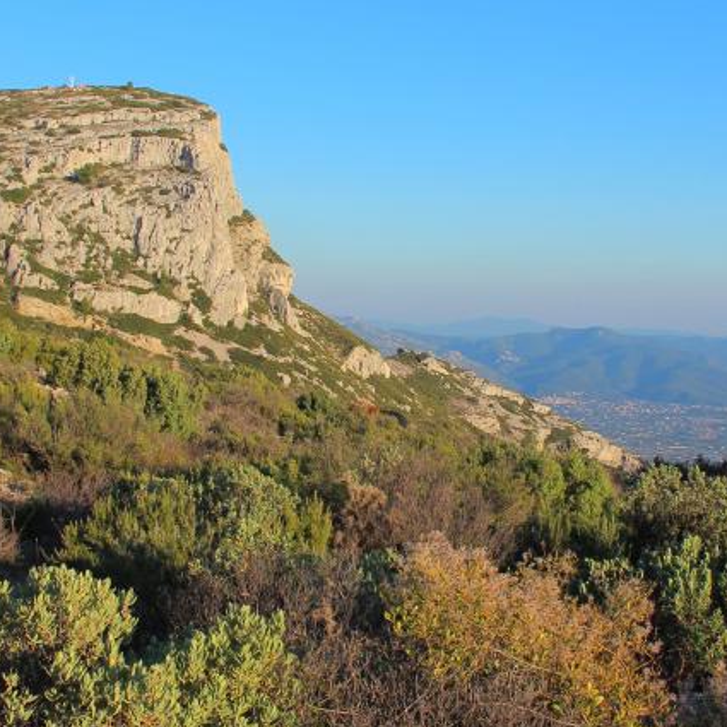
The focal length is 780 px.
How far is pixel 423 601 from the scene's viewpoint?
4.33m

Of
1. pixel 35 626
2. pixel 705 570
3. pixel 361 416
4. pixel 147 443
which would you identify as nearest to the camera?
pixel 35 626

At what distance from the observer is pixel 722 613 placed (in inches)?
214

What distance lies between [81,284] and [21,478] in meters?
47.0

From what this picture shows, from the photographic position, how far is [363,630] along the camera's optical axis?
473 cm

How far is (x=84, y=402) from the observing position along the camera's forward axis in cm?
1175

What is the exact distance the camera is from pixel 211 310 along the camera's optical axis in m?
61.0

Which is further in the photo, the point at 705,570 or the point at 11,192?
the point at 11,192

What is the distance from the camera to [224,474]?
26.5 ft

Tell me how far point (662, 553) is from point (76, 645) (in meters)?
5.03

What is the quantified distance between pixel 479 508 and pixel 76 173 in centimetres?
6216

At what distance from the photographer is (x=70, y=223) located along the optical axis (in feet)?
193

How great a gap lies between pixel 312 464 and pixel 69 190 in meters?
56.5

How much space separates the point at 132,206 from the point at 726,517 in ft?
198

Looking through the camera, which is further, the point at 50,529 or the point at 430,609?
the point at 50,529

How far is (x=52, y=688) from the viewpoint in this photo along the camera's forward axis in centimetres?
339

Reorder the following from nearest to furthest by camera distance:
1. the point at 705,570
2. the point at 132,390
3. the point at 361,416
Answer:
1. the point at 705,570
2. the point at 132,390
3. the point at 361,416

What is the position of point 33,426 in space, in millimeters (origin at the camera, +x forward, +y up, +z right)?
(10361, -820, -4328)

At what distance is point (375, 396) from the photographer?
57.2 meters

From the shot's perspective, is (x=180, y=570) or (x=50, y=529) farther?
(x=50, y=529)

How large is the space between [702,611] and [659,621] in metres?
0.29

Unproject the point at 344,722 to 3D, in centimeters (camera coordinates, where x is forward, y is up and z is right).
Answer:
(376, -169, -9)

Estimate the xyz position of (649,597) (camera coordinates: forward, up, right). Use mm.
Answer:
(5537, -1647, 2014)
